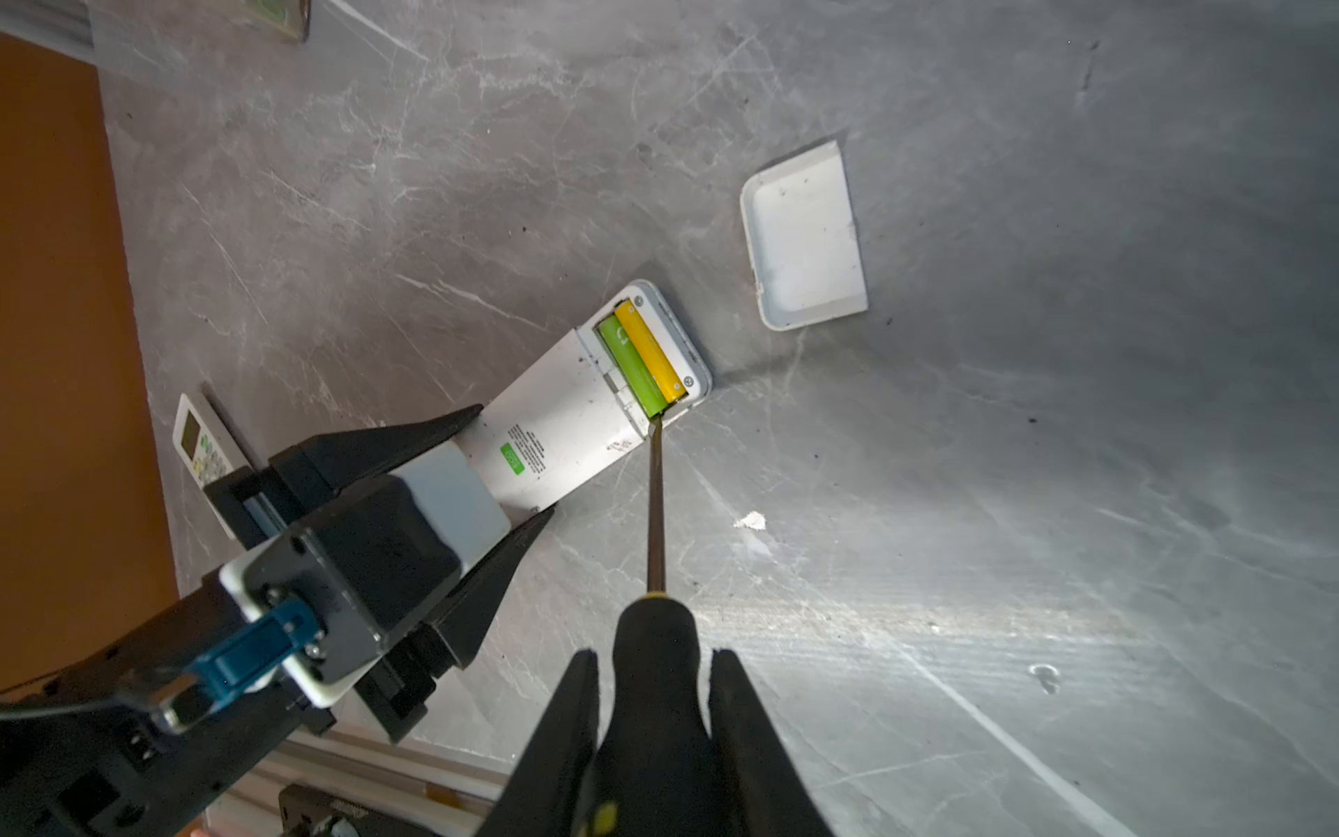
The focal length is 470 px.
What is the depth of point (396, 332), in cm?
29.6
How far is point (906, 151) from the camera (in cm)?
16.0
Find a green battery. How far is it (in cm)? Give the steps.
Position in the image: (625, 356)
Edge pixels: (604, 319), (660, 413)
Size in the image = sqrt((660 - 604)^2 + (413 - 319)^2) = 109 px
True size ≈ 4.3 cm
Distance from the camera = focal length * true size / size in the image = 470 * 4.3 / 109 = 18.5 cm
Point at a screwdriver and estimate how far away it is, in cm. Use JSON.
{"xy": [653, 789], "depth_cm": 6.2}
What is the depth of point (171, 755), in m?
0.135
